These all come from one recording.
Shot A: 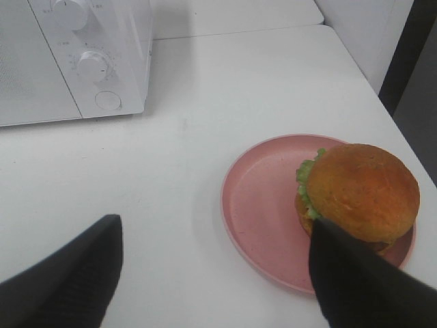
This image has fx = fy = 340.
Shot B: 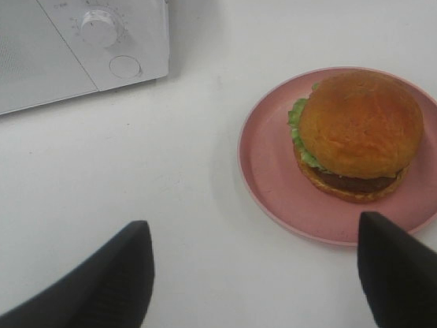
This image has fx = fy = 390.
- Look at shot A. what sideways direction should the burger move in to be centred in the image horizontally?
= left
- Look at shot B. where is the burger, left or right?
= right
